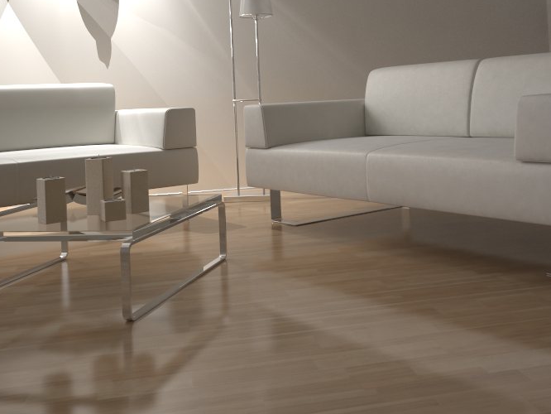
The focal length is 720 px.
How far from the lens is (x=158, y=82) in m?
4.81

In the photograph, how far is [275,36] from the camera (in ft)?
16.1

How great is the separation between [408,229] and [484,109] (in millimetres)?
624

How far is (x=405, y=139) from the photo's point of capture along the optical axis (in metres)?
3.08

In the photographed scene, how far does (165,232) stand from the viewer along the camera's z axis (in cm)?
353

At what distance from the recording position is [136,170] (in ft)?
8.02

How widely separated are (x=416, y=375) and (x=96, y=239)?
3.32 ft

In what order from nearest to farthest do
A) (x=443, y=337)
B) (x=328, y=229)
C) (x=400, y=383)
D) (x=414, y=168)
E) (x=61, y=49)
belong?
(x=400, y=383), (x=443, y=337), (x=414, y=168), (x=328, y=229), (x=61, y=49)

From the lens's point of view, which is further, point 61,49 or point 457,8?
point 457,8

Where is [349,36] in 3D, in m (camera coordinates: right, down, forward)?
(0.52, -1.19, 4.98)

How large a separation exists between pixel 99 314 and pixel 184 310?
248 millimetres

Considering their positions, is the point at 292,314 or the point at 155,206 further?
the point at 155,206

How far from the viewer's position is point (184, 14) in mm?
4776

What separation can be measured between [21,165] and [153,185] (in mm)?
633

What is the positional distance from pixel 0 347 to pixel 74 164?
5.03ft

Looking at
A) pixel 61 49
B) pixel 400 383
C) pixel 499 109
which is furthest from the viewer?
pixel 61 49

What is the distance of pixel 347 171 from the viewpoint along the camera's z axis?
9.46 ft

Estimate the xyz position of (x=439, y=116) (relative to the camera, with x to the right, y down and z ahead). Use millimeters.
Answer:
(746, -405, 3243)

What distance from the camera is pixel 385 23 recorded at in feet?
16.4

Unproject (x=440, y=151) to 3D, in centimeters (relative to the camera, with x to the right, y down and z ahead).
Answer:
(58, -19, 254)

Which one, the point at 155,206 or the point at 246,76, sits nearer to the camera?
the point at 155,206

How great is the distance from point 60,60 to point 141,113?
115 cm

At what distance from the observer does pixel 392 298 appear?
2199 millimetres
